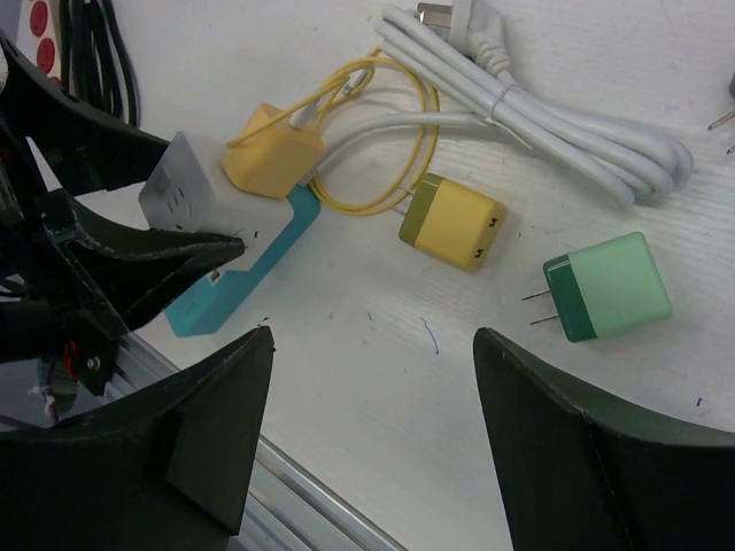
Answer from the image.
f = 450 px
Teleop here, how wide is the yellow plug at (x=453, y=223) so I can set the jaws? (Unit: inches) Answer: 1.9
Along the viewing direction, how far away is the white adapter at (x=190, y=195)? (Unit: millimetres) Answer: 248
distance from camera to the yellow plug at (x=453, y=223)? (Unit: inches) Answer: 9.3
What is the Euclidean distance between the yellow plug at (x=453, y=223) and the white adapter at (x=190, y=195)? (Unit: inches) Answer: 5.7
